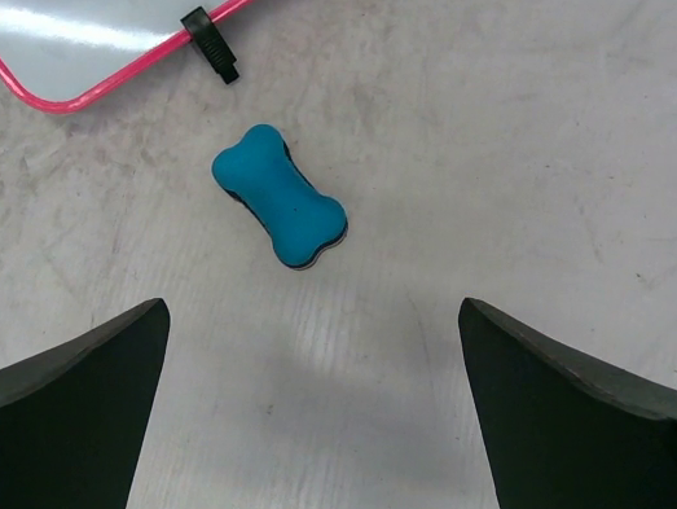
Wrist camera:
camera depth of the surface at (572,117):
260 mm
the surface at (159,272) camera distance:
261 mm
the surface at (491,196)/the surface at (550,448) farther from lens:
the surface at (491,196)
